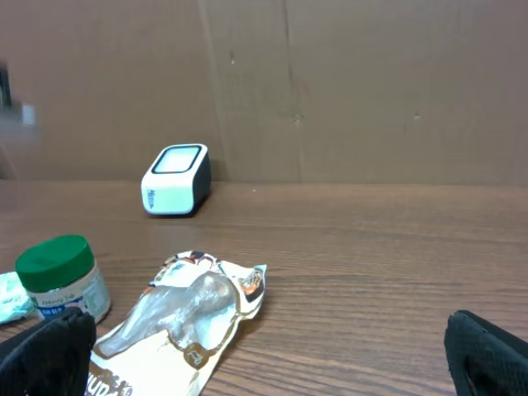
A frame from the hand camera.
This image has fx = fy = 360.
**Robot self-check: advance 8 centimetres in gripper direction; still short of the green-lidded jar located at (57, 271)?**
yes

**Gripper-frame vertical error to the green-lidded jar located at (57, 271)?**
12.9 centimetres down

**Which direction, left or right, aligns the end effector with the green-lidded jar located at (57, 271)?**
left

